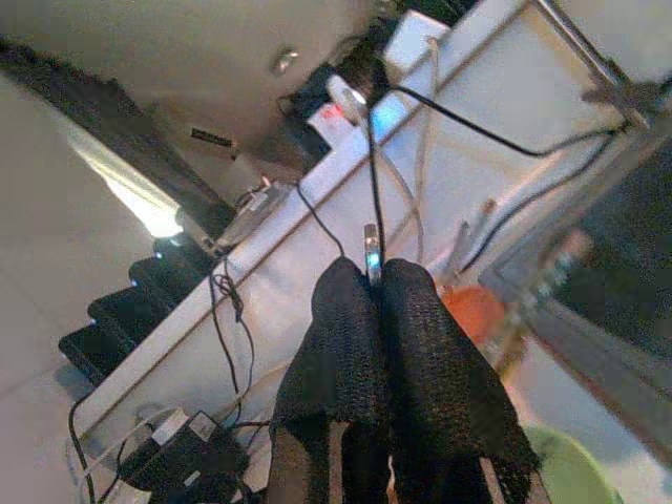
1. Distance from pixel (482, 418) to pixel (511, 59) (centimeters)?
approximately 55.8 cm
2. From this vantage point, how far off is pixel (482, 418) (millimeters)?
approximately 59 mm
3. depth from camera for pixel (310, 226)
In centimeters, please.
approximately 57.5 cm
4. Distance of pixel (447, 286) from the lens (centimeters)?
approximately 38.0 cm
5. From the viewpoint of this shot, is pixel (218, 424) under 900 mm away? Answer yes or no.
yes
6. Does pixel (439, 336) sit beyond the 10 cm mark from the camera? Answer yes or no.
no
